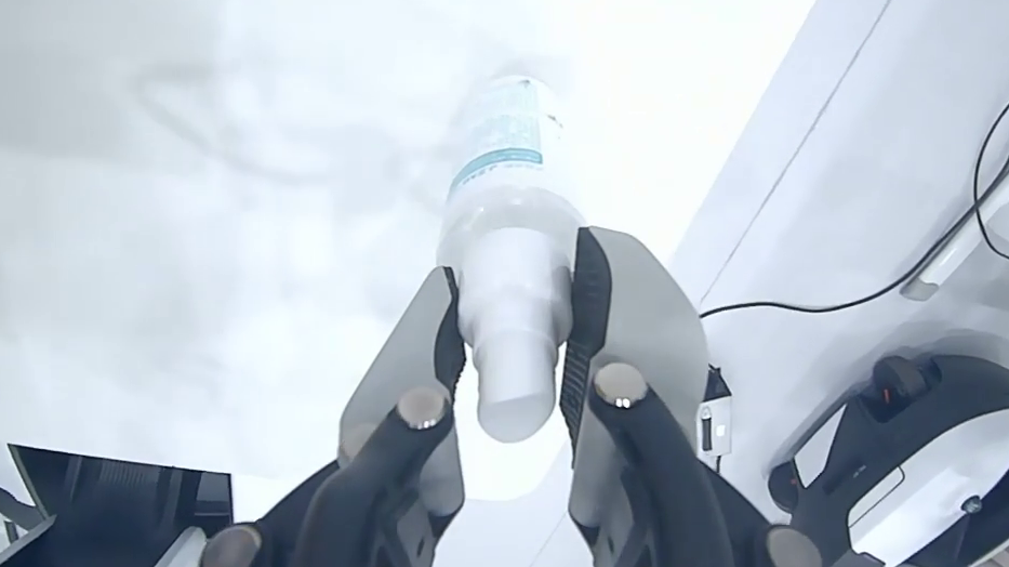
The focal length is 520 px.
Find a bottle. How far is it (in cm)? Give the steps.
Location: (512, 222)
Edge pixels: (438, 251), (571, 265)
Span in pixels = √((571 - 438)² + (265 - 251)²) = 134 px
True span ≈ 3.2 cm
Depth = focal length · true span / span in pixels = 520 · 3.2 / 134 = 12.4 cm
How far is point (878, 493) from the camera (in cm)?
117.4
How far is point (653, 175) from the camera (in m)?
0.247
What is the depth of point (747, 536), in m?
0.071
